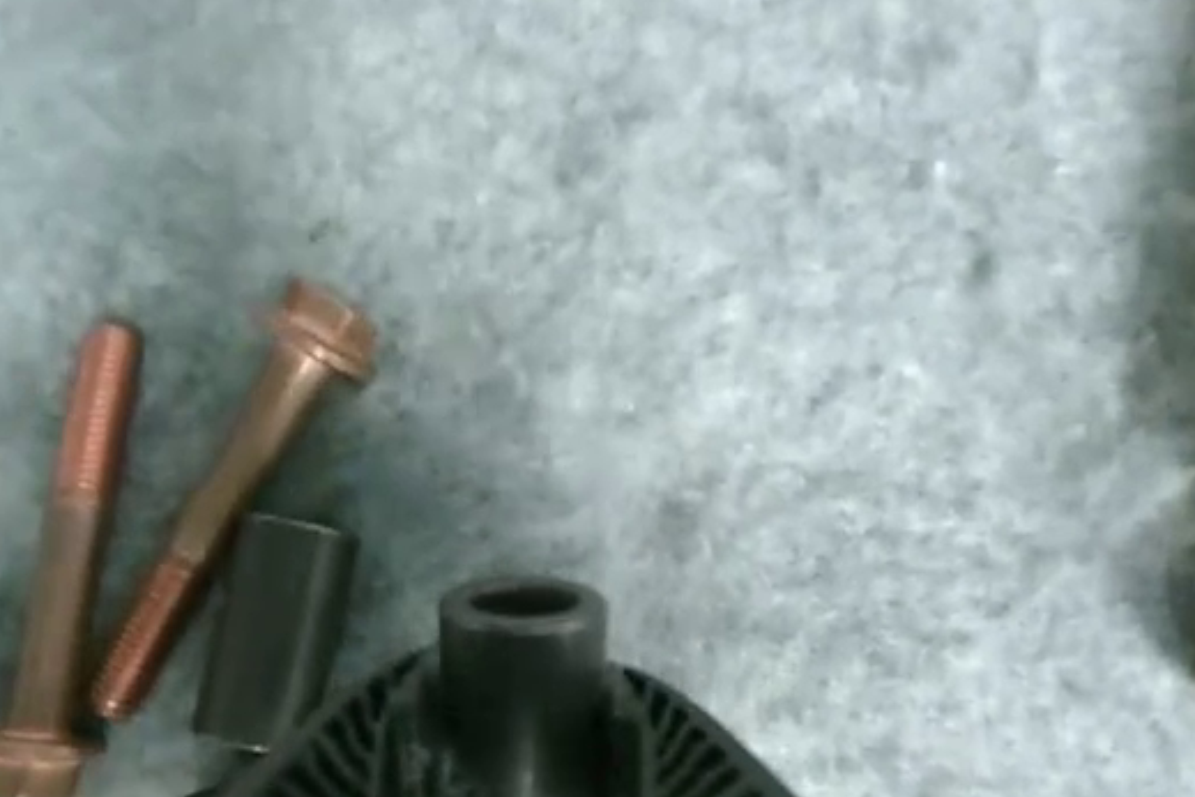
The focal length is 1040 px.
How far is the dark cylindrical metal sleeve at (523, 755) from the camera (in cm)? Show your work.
True size ≈ 1.6 cm
Endpoints: (447, 755), (597, 755)
Apparent size = 597 − 447 = 150 px
Distance from the camera = focal length × true size ÷ apparent size = 1040 × 1.6 ÷ 150 = 11.1 cm
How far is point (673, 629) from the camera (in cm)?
15.6
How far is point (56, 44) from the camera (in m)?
0.175
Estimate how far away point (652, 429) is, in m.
0.159
